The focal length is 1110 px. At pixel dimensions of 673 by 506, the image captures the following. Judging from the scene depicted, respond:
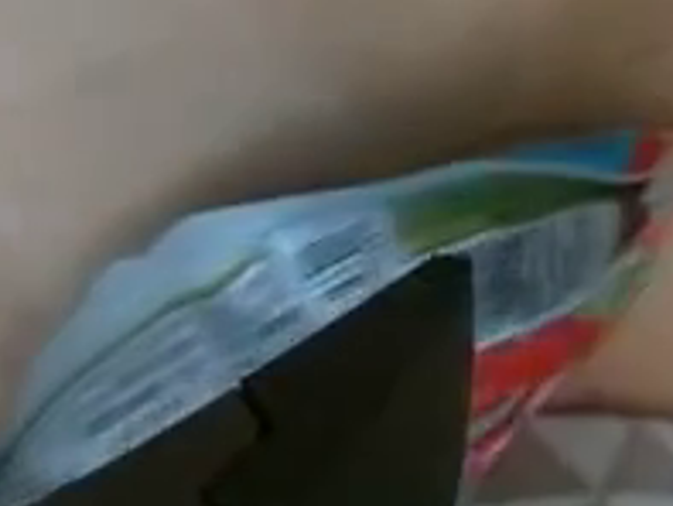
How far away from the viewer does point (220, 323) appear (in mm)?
131

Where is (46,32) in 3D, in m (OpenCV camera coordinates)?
(-0.031, -0.025, 0.129)

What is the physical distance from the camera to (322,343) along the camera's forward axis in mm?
88

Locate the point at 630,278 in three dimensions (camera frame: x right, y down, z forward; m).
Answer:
(0.034, 0.003, 0.127)

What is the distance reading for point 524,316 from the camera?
12.3cm

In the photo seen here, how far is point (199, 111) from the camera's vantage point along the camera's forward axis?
0.134m

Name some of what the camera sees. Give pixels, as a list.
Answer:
- silver-blue granola bar [329,288]

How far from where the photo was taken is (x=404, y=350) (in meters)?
0.086

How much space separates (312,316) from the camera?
0.412 feet

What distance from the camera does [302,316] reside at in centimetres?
12.6

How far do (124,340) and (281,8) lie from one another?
0.141 feet

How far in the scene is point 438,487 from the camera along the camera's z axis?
0.272 feet

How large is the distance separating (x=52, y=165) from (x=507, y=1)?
0.057 metres

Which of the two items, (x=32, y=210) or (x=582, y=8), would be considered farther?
(x=32, y=210)

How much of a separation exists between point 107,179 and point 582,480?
7.0 centimetres

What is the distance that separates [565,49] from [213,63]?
0.040 metres
